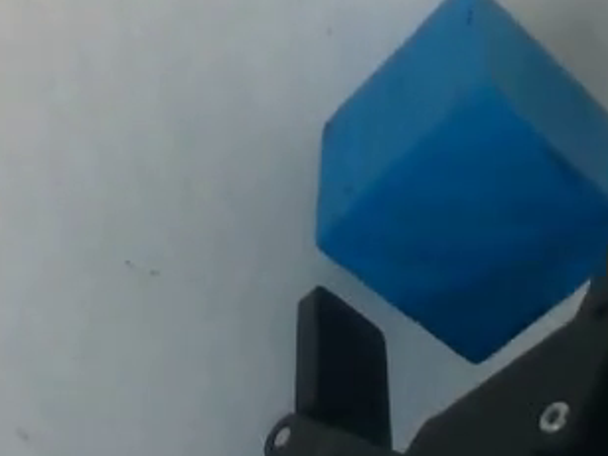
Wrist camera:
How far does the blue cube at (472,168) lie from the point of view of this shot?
231 millimetres
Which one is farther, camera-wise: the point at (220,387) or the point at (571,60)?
the point at (220,387)
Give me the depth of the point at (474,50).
235 millimetres
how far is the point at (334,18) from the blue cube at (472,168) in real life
59 millimetres
